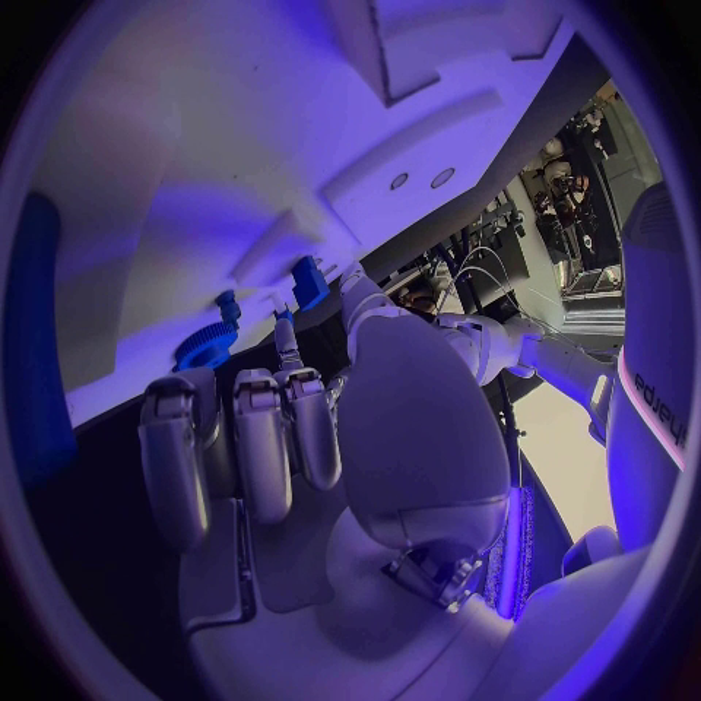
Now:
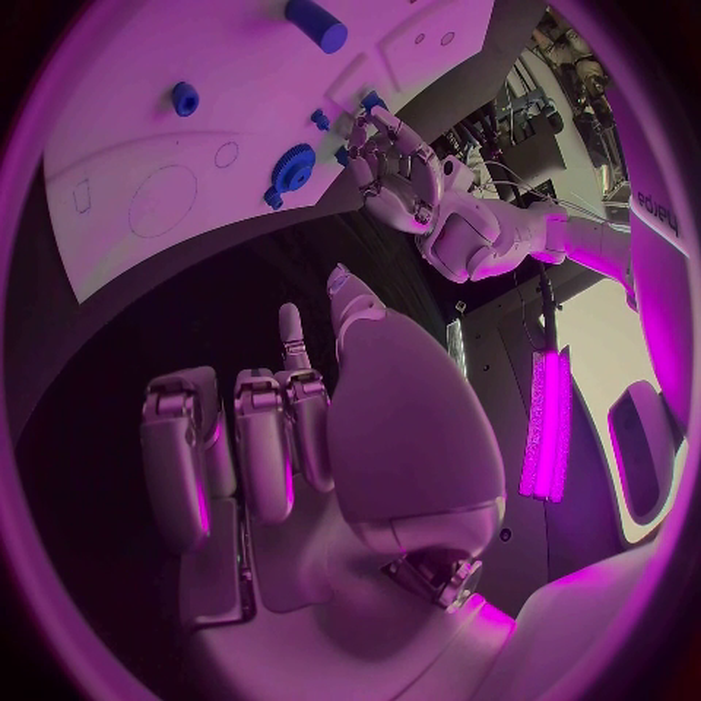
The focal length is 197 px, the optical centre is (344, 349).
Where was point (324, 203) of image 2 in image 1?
[271, 338]
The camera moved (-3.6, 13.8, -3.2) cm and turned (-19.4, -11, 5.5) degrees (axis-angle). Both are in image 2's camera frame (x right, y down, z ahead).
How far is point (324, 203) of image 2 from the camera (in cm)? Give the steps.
Match in image 1: (271, 338)
Lens distortion: too large to triangulate
Estimated depth ≈ 42.0 cm
